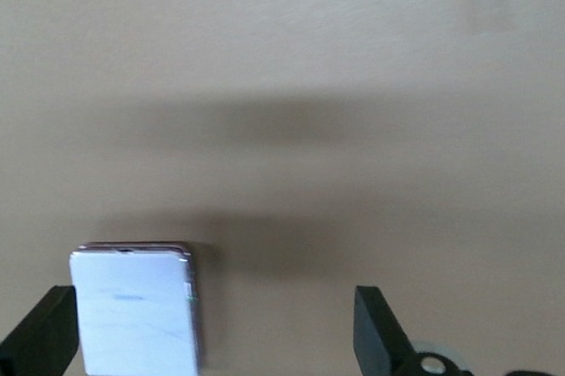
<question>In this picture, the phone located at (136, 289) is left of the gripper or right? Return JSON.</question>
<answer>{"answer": "left"}</answer>
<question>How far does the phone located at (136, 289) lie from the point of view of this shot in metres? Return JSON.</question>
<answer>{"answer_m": 0.282}</answer>
